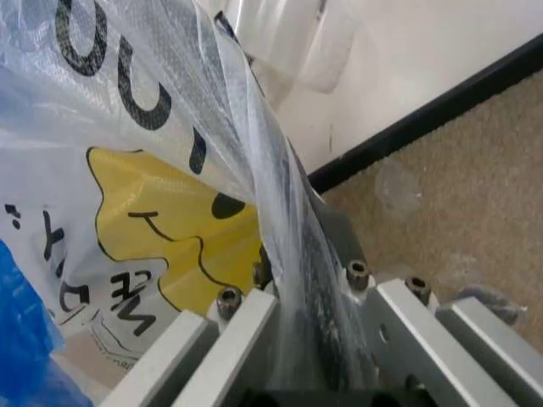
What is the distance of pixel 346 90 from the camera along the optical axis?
435mm

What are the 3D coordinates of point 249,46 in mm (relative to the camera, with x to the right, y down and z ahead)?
(-22, -133, 305)

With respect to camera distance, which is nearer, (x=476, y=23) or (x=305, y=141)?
(x=476, y=23)

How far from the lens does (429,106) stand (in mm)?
457

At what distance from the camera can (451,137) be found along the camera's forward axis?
46.2cm

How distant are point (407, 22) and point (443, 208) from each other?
22.2cm

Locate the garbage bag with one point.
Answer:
[153, 204]

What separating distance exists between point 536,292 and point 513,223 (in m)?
0.073

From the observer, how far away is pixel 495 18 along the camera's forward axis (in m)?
0.368

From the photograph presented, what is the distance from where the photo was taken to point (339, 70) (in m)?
0.334

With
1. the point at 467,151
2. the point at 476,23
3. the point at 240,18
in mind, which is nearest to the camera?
the point at 240,18

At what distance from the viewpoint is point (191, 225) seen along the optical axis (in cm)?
14.3

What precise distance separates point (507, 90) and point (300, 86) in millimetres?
333

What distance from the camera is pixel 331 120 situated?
473 millimetres

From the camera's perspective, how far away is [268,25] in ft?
0.978

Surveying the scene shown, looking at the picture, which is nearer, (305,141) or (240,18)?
(240,18)

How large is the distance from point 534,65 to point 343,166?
305 mm

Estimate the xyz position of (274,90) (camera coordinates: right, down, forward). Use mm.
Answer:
(9, -133, 421)
